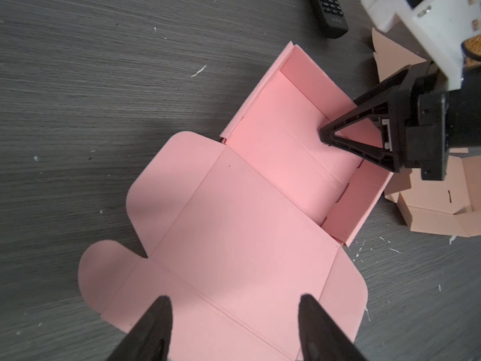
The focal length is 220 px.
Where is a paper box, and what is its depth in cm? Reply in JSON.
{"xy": [245, 210], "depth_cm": 17.7}
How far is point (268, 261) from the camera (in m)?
0.178
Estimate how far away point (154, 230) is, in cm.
14.9
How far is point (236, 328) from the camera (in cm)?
16.1
